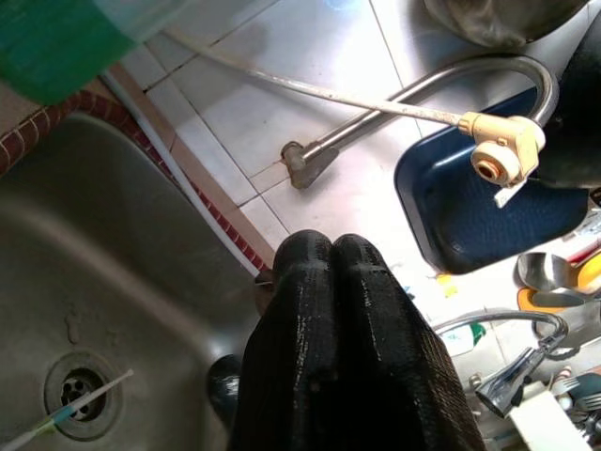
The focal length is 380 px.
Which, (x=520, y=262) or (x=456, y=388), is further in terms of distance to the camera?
(x=520, y=262)

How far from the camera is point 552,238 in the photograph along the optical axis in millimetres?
619

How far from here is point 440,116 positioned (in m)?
0.372

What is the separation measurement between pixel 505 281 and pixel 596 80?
0.471 metres

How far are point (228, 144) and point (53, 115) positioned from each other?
23.6 centimetres

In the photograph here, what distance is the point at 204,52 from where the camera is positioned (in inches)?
16.08

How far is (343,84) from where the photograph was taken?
0.472m

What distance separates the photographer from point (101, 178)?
376 millimetres

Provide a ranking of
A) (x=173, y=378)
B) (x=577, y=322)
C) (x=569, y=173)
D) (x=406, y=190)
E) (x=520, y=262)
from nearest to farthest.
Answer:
(x=569, y=173)
(x=173, y=378)
(x=406, y=190)
(x=520, y=262)
(x=577, y=322)

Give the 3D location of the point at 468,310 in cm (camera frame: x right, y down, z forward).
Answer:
(33.6, 17.0, 75.6)

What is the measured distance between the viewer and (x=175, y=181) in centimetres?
41.1

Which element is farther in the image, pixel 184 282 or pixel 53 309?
pixel 184 282

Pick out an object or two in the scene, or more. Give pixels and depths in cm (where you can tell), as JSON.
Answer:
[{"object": "thin stick", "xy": [67, 412], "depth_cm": 29.5}, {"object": "drain", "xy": [79, 392]}]

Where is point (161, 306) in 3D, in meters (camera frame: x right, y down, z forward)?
(-0.187, 0.106, 0.497)

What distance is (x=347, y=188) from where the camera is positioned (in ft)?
1.850

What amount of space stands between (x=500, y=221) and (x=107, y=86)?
56.0cm

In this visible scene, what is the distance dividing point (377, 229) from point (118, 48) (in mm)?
467

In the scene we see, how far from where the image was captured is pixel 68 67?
24.3 centimetres
